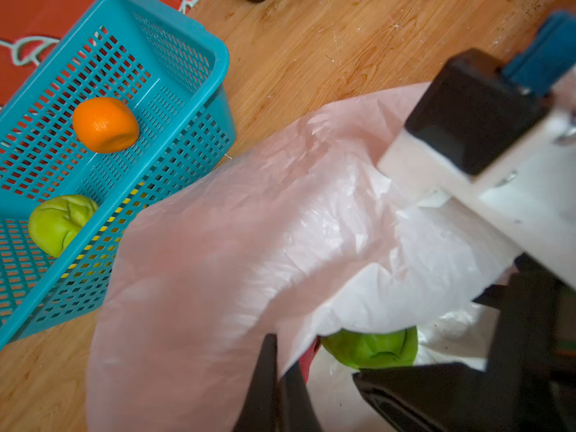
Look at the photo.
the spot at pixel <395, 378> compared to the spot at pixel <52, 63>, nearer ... spot at pixel <395, 378>
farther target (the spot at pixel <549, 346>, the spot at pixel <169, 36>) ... spot at pixel <169, 36>
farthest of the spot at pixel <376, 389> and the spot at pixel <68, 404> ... spot at pixel <68, 404>
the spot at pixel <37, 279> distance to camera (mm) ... 285
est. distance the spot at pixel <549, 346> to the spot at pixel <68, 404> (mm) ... 424
